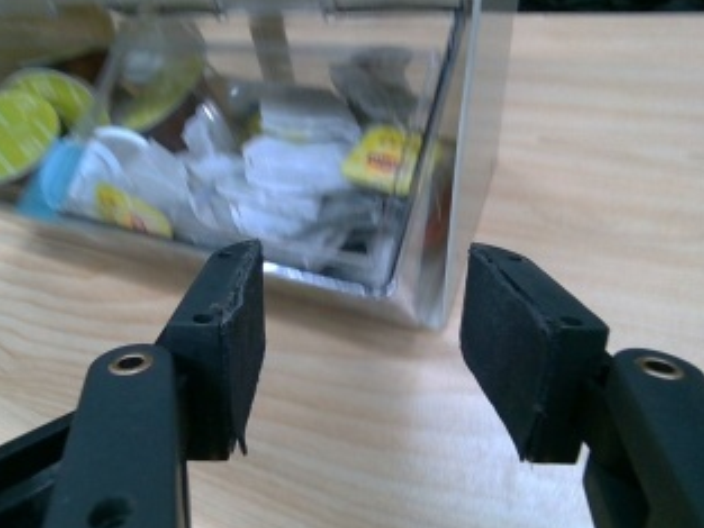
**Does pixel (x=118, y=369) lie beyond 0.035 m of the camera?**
yes

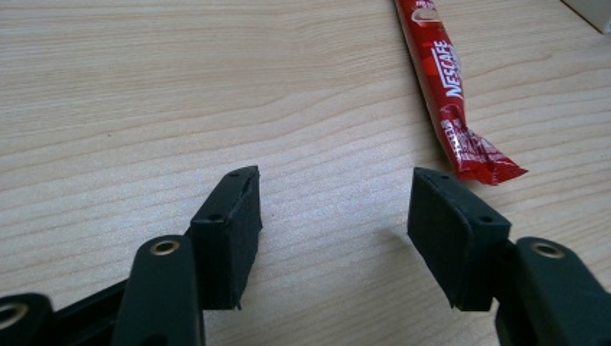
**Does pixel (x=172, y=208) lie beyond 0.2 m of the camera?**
no

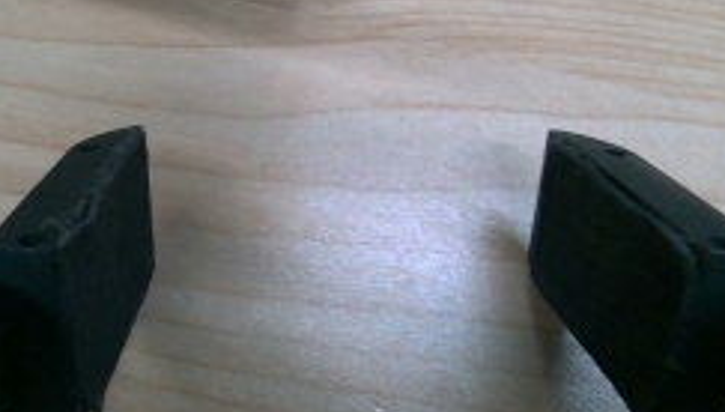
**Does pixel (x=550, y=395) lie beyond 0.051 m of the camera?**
yes

